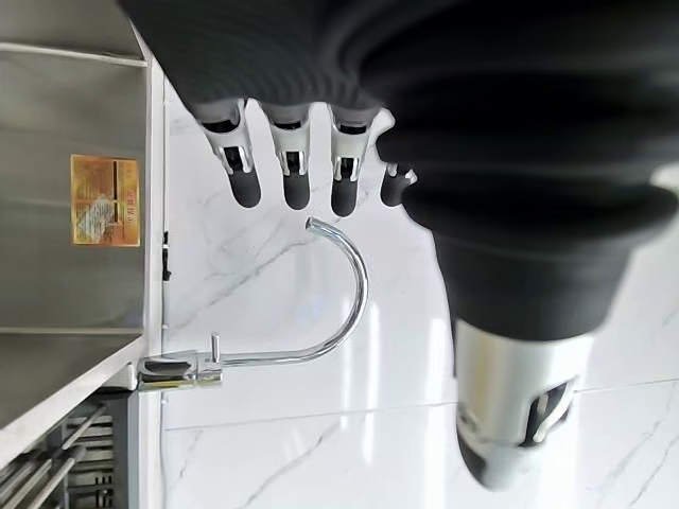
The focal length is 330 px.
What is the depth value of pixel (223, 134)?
The camera is 128 mm from pixel (223, 134).
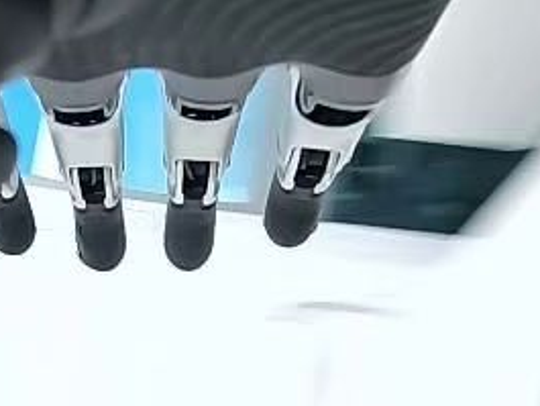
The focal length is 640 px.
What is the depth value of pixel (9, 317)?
The camera is 805 mm from pixel (9, 317).
